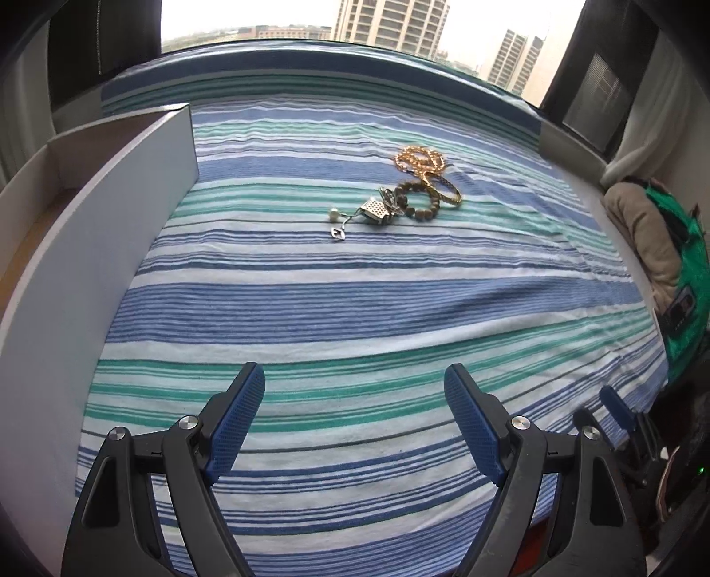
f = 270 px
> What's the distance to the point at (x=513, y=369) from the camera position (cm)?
21.2
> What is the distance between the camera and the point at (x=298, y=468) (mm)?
146
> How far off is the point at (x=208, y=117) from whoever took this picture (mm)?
380
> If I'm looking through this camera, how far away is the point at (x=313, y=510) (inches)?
5.2
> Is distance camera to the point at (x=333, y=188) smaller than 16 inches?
yes
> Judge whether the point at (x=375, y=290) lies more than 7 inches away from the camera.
yes
